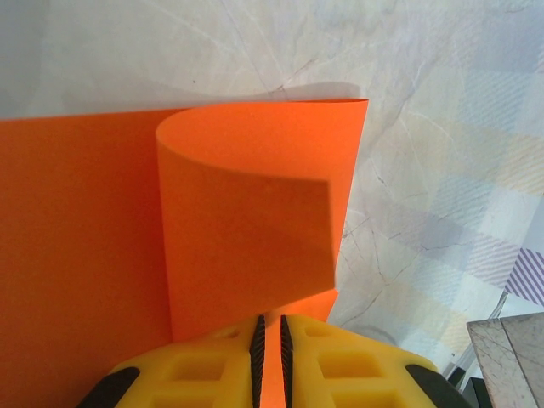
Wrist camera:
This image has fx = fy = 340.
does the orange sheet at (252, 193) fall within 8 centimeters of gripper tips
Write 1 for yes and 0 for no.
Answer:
1
